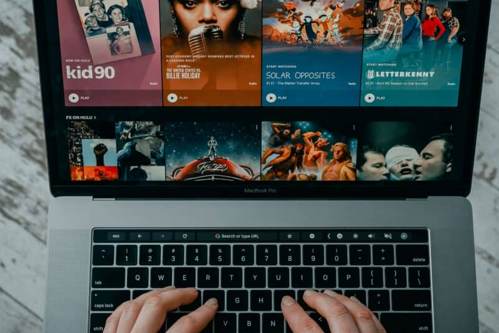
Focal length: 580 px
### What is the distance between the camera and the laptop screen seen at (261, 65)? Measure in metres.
0.465 m

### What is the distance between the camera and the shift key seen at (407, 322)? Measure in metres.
0.467 m

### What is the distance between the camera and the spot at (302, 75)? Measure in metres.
0.467 m

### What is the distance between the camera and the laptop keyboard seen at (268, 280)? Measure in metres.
0.471 m

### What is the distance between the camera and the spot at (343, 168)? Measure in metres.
0.487 m

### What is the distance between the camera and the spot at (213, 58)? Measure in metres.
0.462 m

